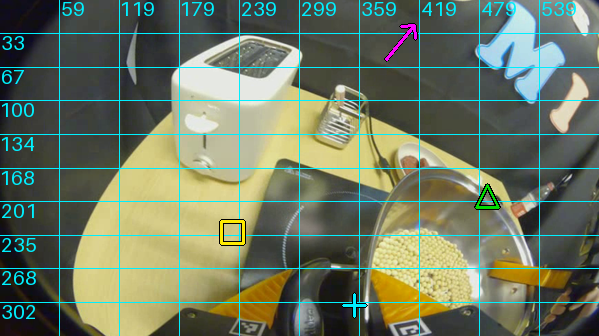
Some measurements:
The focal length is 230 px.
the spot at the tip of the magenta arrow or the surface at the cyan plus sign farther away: the spot at the tip of the magenta arrow
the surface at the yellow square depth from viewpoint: 279 mm
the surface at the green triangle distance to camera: 205 mm
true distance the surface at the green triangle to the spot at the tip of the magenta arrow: 489 mm
